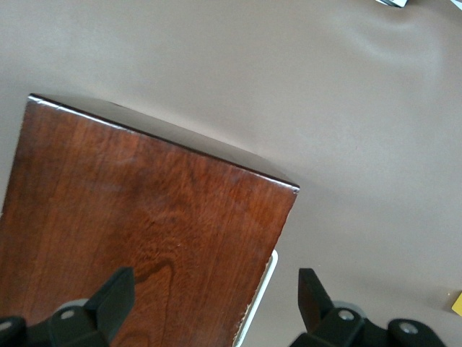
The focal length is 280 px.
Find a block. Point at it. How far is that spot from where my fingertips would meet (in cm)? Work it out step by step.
Where the fingertips would meet: pixel (215, 282), depth: about 16.4 cm
Block: pixel (114, 187), depth: about 25.9 cm
Ahead = object depth - fingertip depth = 25.9 - 16.4 = 9.5 cm
Right of the fingertips: about -10.0 cm
Down from the fingertips: about -5.2 cm
Straight-line distance = sqrt(ahead^2 + right^2 + down^2) = sqrt(9.5^2 + (-10.0)^2 + (-5.2)^2) = 14.7 cm
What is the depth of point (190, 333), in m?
0.303
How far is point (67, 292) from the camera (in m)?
0.276
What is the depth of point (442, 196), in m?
0.553
